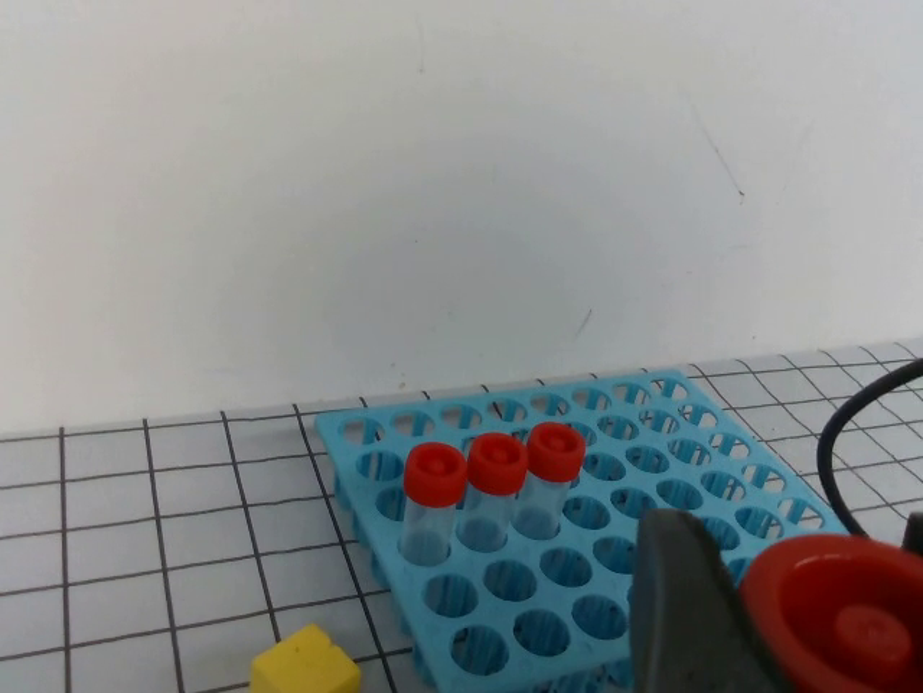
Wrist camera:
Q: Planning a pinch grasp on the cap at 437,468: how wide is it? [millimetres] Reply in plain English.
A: The width across the cap at 437,468 works out to 30 mm.
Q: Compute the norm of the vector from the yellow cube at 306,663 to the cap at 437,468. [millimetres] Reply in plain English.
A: Straight-line distance, the yellow cube at 306,663 to the cap at 437,468: 108 mm.
